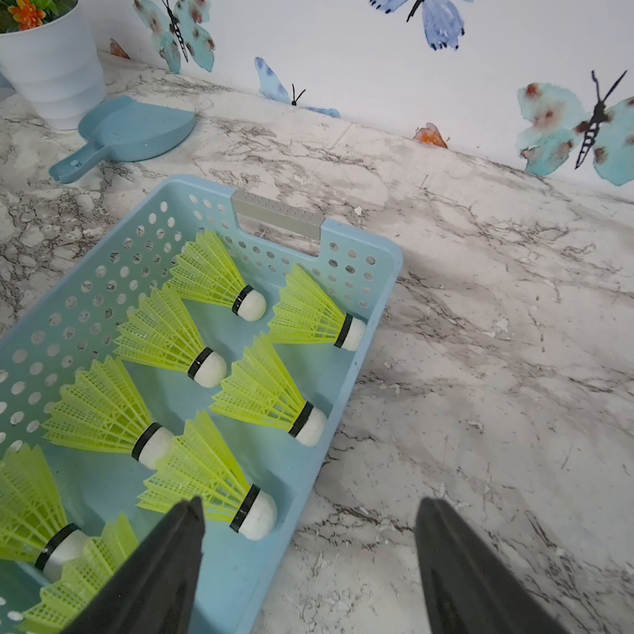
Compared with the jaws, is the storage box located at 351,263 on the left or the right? Right
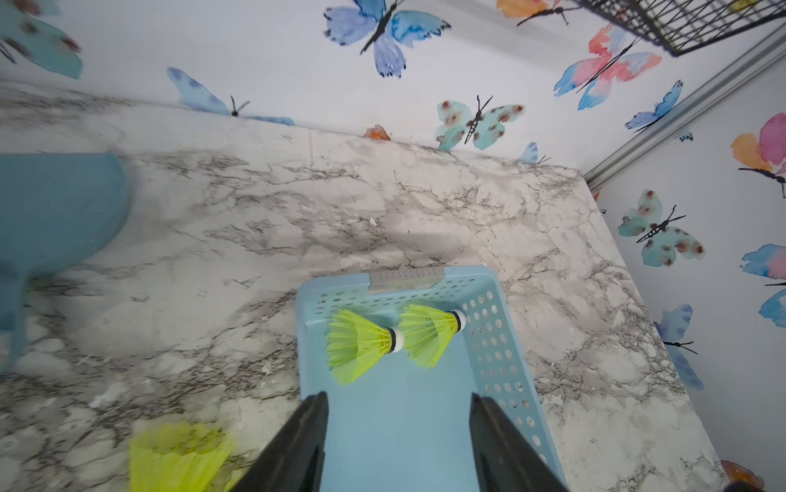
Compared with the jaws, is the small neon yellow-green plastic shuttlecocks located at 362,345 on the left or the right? Left
